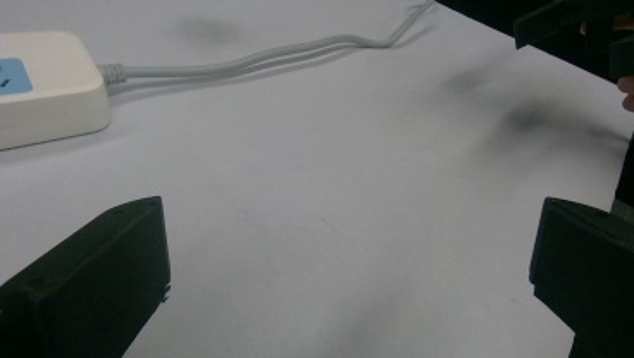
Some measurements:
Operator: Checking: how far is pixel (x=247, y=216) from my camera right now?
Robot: 19.6 centimetres
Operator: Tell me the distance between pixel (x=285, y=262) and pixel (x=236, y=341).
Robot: 4.4 centimetres
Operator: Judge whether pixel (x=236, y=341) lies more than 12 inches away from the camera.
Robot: no
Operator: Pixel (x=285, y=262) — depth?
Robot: 18.1 centimetres
